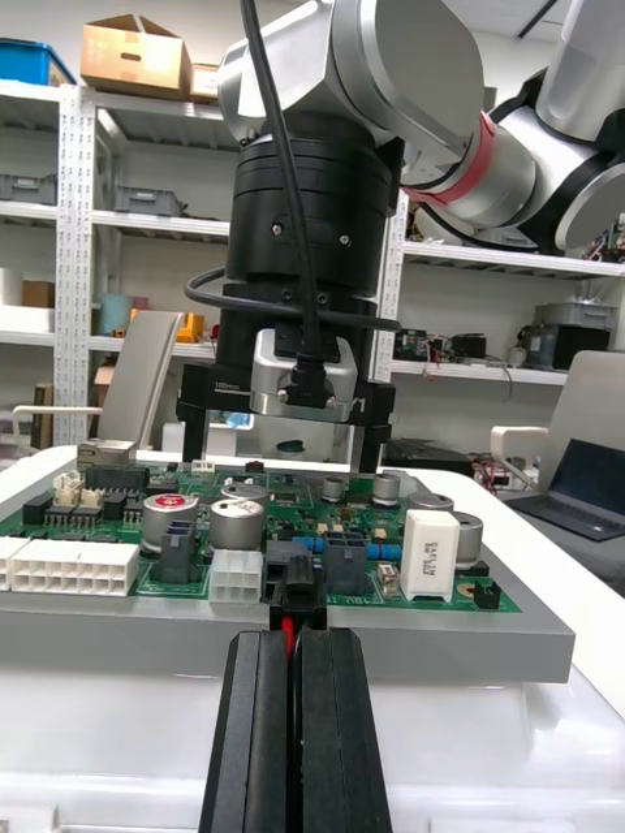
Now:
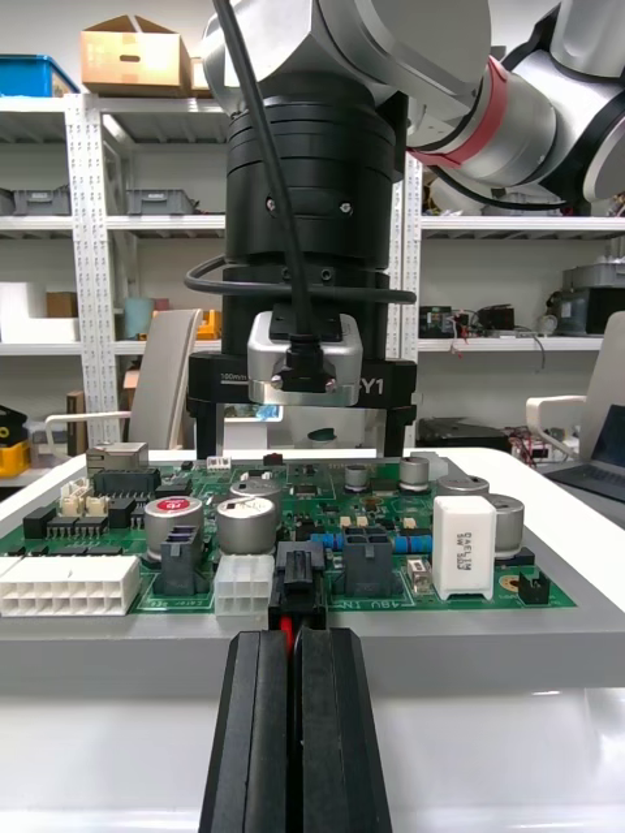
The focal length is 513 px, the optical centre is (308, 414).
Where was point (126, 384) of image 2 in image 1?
[98, 380]
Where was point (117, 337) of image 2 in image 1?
[93, 332]
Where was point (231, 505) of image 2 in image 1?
[223, 505]
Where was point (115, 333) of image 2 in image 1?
[91, 328]
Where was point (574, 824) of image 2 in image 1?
[507, 801]
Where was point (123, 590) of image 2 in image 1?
[126, 573]
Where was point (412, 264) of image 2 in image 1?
[392, 287]
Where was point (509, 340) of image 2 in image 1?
[479, 368]
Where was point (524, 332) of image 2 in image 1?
[494, 362]
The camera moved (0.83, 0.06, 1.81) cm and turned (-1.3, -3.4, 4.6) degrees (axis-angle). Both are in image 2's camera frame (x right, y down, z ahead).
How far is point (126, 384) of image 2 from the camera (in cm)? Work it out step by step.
Match in image 1: (98, 380)
Lens distortion: small
Without the rotation = (98, 380) rotated by (1.3, 3.4, -4.6) degrees = (130, 385)
Parallax in x = 130 - 126 = 4 px, too small to triangulate
Depth: about 241.5 cm
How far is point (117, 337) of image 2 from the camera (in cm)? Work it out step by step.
Match in image 1: (93, 332)
Lens distortion: small
Without the rotation = (93, 332) rotated by (1.3, 3.4, -4.6) degrees = (121, 338)
Parallax in x = 121 - 117 = 4 px, too small to triangulate
Depth: about 247.7 cm
